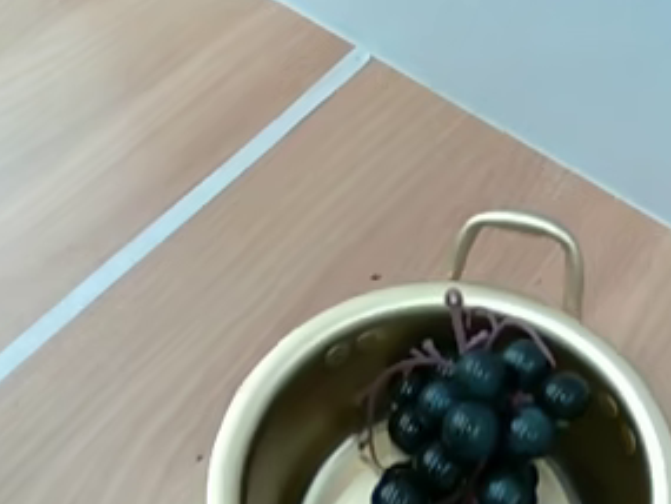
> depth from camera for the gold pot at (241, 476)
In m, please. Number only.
0.323
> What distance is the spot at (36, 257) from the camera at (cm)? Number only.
47.7
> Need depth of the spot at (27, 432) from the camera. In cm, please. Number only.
41.8
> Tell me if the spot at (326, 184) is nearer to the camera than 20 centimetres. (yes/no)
no
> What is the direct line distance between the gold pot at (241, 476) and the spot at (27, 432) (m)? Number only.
0.141
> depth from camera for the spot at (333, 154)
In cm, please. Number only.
50.1
